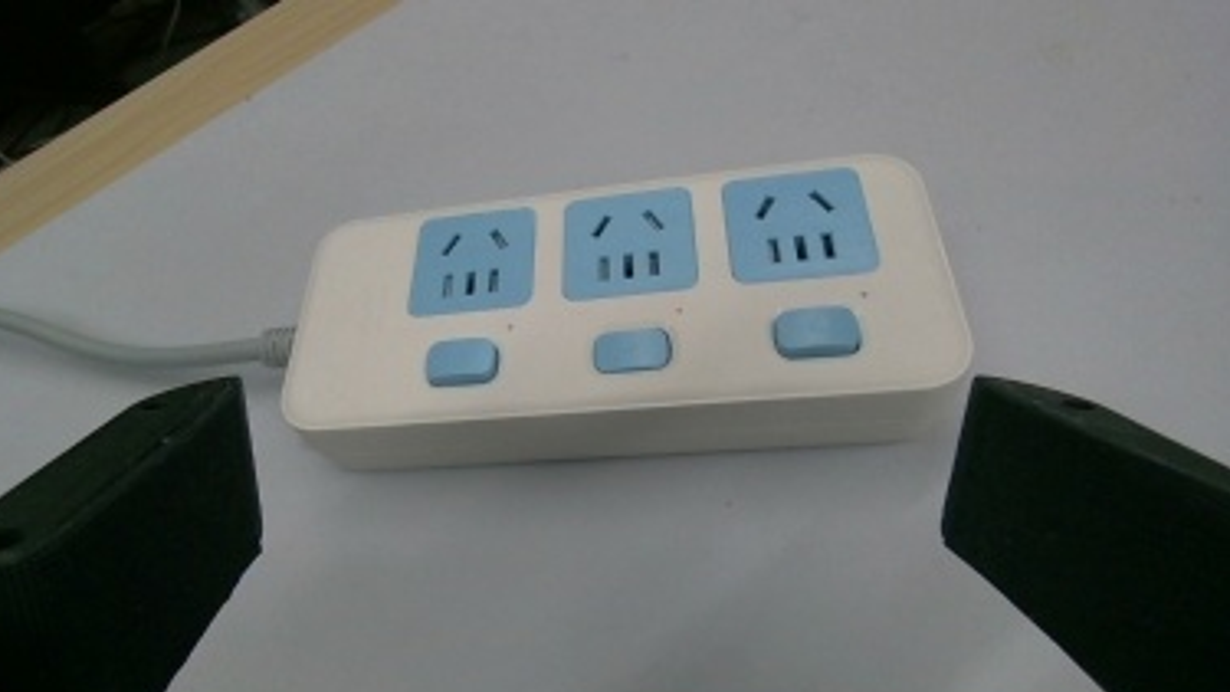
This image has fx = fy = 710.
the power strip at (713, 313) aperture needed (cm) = 7.2
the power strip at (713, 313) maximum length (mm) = 164
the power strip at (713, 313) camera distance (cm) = 16.9
